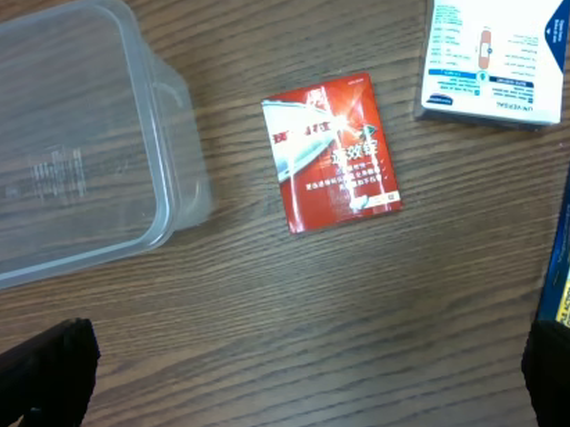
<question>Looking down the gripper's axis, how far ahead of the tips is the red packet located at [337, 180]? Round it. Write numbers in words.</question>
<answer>seven inches</answer>
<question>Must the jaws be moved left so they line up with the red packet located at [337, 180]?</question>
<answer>no</answer>
